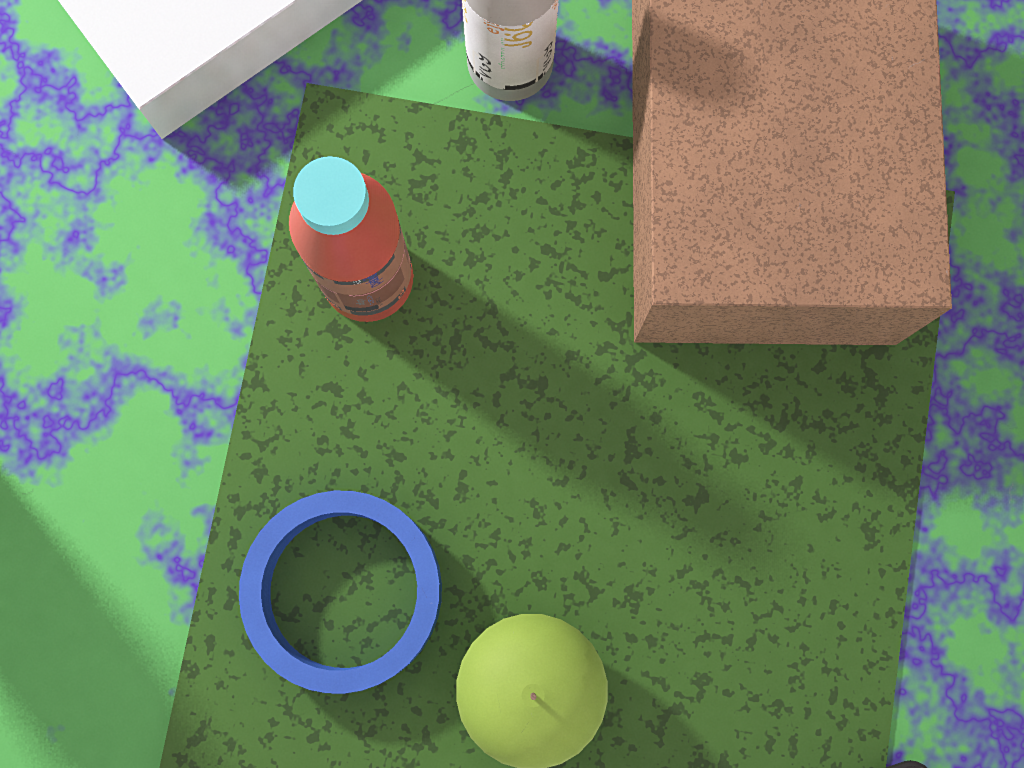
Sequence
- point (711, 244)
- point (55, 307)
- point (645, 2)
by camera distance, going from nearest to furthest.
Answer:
1. point (711, 244)
2. point (645, 2)
3. point (55, 307)

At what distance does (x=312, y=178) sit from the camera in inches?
20.50

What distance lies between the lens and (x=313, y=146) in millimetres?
671

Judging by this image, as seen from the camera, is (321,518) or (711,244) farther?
(321,518)

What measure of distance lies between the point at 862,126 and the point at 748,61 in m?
0.061

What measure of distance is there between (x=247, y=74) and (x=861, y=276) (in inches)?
13.38

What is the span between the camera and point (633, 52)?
67.2 centimetres

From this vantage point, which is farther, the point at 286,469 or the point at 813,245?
the point at 286,469

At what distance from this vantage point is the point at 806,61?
58.8cm

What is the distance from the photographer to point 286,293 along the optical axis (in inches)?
25.86

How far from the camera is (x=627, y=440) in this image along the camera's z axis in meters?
0.644

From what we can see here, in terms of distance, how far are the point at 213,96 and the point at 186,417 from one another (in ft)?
0.567

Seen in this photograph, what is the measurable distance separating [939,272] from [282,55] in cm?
36.2

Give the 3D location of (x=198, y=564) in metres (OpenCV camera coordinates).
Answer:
(-0.159, 0.092, 0.635)

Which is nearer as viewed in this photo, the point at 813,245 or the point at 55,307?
the point at 813,245

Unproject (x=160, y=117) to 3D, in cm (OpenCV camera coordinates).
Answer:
(-18.3, -13.9, 65.2)

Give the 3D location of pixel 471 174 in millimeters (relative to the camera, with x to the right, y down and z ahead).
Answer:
(-22, -112, 668)

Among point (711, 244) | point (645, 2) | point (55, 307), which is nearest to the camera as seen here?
point (711, 244)

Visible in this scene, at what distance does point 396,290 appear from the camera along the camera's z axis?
0.623 metres

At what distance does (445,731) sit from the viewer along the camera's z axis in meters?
0.619

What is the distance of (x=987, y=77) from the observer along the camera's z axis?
26.78 inches

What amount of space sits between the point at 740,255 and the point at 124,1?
0.340 metres

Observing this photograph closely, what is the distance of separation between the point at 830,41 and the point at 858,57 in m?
0.015
